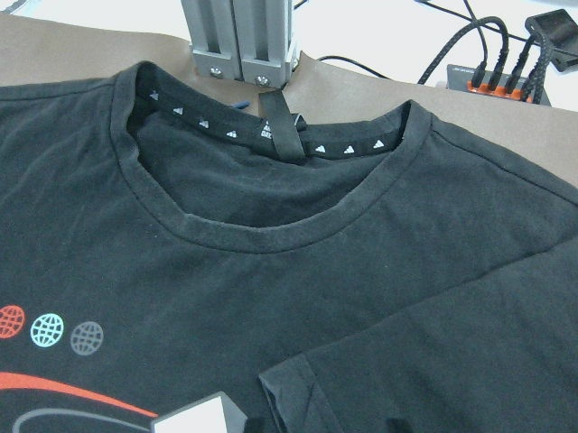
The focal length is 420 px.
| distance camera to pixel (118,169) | 261 mm |
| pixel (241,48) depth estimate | 263 mm |
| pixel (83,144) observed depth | 270 mm |
